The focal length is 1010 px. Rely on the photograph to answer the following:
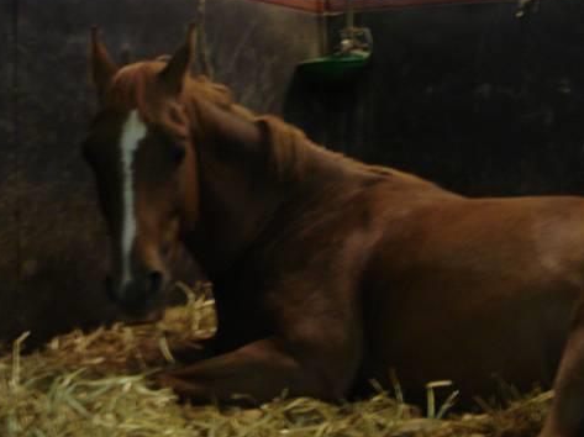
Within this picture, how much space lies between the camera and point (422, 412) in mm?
2845

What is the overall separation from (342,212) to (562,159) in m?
1.51

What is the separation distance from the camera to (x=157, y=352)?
10.6 feet

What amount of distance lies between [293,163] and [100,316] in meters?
0.94

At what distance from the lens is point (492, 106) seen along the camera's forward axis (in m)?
4.50

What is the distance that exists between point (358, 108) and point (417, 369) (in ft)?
7.12

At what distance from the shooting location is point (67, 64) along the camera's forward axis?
11.6 ft

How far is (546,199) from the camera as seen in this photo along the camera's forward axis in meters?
2.95

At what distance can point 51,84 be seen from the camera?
347 centimetres

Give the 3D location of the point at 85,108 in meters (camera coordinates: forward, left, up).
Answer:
(3.62, 0.73, 0.39)

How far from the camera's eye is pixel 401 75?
4.73 metres

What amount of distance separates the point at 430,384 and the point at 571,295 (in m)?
0.48

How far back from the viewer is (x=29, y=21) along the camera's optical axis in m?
3.39

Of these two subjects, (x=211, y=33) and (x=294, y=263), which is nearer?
(x=294, y=263)

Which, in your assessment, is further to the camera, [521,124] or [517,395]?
[521,124]

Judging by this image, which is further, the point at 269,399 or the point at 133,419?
the point at 269,399

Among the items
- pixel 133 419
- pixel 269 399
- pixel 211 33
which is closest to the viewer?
pixel 133 419

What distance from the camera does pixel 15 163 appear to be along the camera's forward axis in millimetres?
3335

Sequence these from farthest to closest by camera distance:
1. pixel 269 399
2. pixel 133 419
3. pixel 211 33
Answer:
pixel 211 33 > pixel 269 399 > pixel 133 419

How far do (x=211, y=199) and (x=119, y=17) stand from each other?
37.5 inches

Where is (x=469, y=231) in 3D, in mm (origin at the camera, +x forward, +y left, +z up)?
(2931, -521, -38)

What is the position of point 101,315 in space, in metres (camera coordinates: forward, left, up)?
(3.69, 0.69, -0.35)

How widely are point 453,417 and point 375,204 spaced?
79 cm
